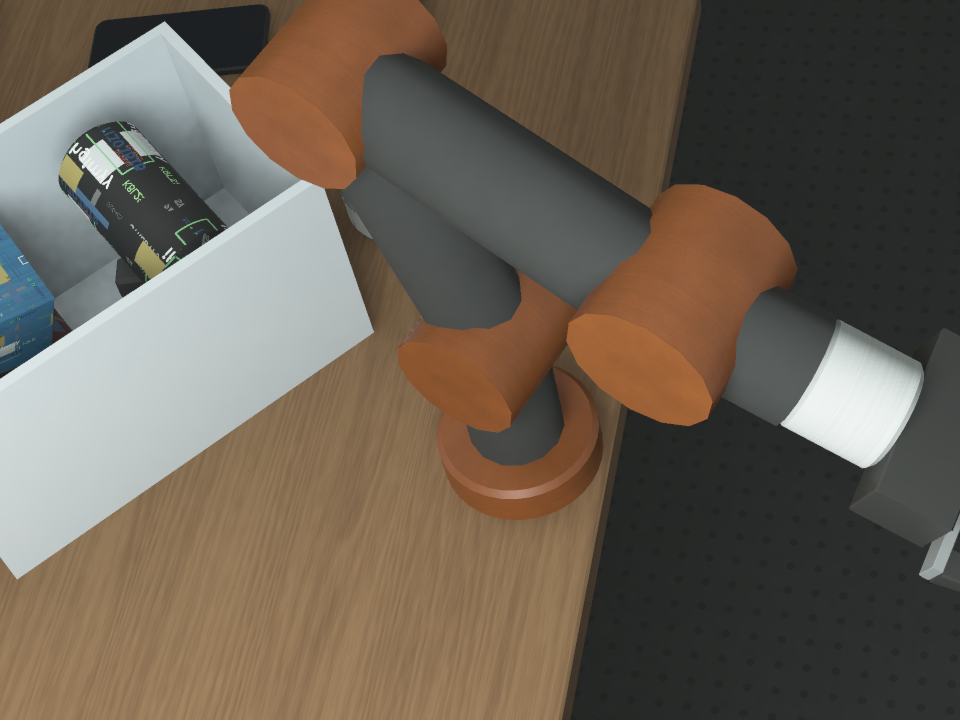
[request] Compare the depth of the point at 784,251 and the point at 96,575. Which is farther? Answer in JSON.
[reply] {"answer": "point at 96,575"}
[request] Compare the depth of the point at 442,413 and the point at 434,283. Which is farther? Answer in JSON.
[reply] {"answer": "point at 442,413"}
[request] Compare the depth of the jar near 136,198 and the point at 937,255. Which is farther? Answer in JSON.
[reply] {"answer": "point at 937,255"}
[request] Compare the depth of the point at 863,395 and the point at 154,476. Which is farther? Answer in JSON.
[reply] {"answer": "point at 154,476"}
